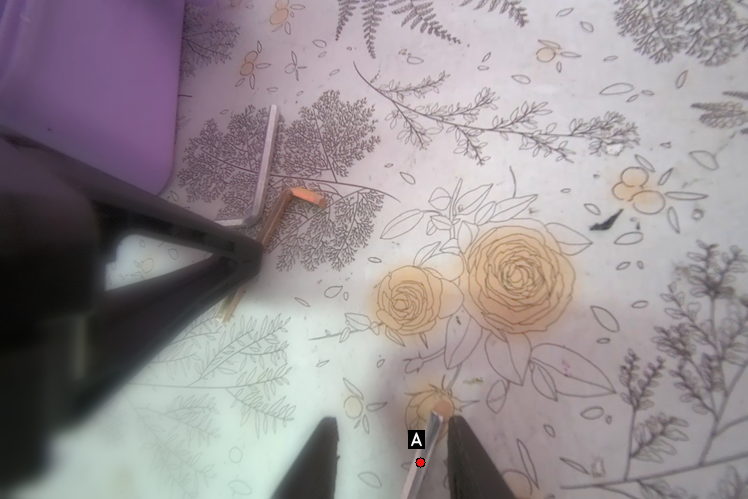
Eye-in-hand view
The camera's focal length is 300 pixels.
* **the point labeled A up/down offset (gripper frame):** 0.02 meters down.
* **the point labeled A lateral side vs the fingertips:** Right.
